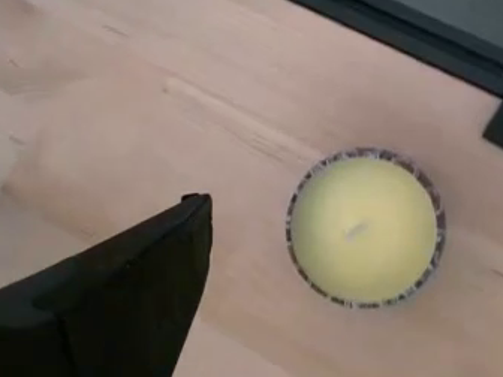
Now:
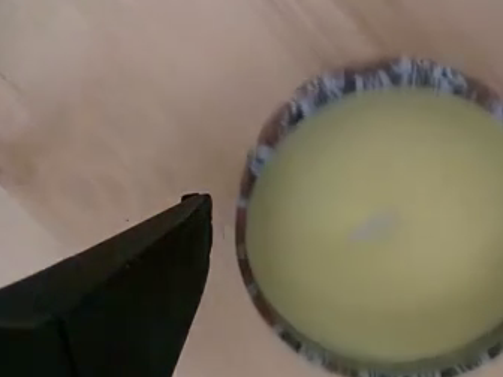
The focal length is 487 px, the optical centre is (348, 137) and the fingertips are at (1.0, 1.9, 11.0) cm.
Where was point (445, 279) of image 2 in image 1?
[391, 248]
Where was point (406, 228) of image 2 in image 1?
[364, 229]
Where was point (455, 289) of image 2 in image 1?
[397, 251]
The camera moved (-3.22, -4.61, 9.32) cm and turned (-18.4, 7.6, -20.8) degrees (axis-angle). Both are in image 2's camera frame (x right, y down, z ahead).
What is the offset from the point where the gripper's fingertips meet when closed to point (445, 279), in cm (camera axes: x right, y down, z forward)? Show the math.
Match in image 1: (391, 248)
Lens distortion: small
Without the rotation = (391, 248) rotated by (18.4, -7.6, 20.8) degrees = (314, 89)
Parallax in y = 89 - 279 = -190 px
Pixels from centre = 89 - 137 = -48 px
Depth = (focal length · move down - pixels from centre · move ahead) / parallax = (487 · (-4.61) - (-48) · 9.32) / (-190) = (-2245.07 - (-447.36)) / (-190) = -1797.71 / (-190) = 9.5 cm
Right of the camera = (x - centre x) · depth / focal length = (445 - 348) · 9.5 / 487 = 1.9 cm
Down from the camera = (y - centre y) · depth / focal length = (279 - 137) · 9.5 / 487 = 2.8 cm
From the fingertips = (right, down, depth) - fingertips = (1.9, 2.8, 9.5) - (1.0, 1.9, 11.0) = (0.9, 0.9, -1.5) cm
Between the fingers? yes
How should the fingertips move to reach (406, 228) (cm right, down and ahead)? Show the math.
Match in image 1: (364, 229)
Lens distortion: small
Without the rotation = (364, 229) rotated by (18.4, -7.6, 20.8) degrees = (295, 62)
Parallax in y = 62 - 228 = -166 px
Pixels from centre = 62 - 137 = -75 px
Depth = (focal length · move down - pixels from centre · move ahead) / parallax = (487 · (-4.61) - (-75) · 9.32) / (-166) = (-2245.07 - (-699)) / (-166) = -1546.07 / (-166) = 9.3 cm
Right of the camera = (x - centre x) · depth / focal length = (406 - 348) · 9.3 / 487 = 1.1 cm
Down from the camera = (y - centre y) · depth / focal length = (228 - 137) · 9.3 / 487 = 1.7 cm
From the fingertips = (right, down, depth) - fingertips = (1.1, 1.7, 9.3) - (1.0, 1.9, 11.0) = (0.1, -0.2, -1.7) cm
Between the fingers? yes
